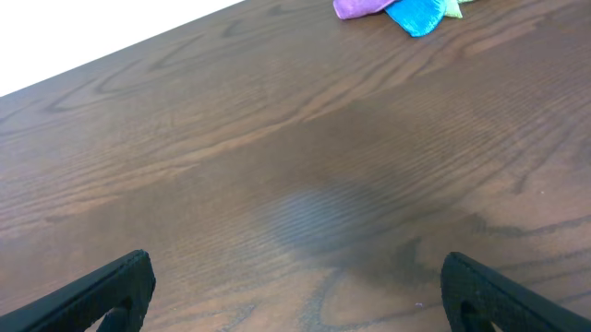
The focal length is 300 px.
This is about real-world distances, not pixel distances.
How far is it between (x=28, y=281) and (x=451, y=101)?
0.521 meters

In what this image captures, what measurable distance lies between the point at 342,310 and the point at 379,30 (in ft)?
1.279

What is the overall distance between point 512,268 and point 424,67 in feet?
0.841

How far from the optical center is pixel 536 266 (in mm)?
242

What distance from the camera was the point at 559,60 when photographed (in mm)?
352

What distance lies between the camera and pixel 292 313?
0.851 ft

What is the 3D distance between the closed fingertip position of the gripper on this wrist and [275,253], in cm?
20.4

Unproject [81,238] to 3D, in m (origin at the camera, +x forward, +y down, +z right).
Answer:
(0.348, 0.087, -0.247)

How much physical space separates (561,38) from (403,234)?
13.12 inches

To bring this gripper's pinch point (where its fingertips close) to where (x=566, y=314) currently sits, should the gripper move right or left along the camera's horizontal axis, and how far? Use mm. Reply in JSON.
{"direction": "right", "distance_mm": 55}

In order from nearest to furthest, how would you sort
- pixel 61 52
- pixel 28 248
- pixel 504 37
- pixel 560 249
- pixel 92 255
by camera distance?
pixel 560 249 → pixel 92 255 → pixel 28 248 → pixel 504 37 → pixel 61 52

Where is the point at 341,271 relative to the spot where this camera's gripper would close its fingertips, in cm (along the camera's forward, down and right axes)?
(17.5, 6.2, 4.4)

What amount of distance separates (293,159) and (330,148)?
44mm

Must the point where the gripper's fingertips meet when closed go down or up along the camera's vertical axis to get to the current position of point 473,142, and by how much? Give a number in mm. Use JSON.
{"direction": "up", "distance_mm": 58}

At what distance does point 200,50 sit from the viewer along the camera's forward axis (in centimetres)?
51.6

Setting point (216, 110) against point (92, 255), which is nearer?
point (92, 255)

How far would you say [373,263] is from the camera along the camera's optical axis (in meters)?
0.268

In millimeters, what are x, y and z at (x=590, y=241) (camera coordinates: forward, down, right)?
(244, 63, 244)

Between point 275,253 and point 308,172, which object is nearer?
point 275,253

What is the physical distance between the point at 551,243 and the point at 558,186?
58mm

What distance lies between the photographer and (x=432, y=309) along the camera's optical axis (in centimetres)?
24.0

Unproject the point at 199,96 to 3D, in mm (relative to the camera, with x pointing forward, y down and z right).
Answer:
(447, -102, -140)

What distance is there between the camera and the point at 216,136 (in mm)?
395

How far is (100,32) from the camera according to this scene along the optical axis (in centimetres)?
55.3

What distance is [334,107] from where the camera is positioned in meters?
0.381

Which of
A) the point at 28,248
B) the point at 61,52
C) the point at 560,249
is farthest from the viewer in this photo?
the point at 61,52

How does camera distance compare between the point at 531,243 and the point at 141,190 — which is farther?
the point at 141,190
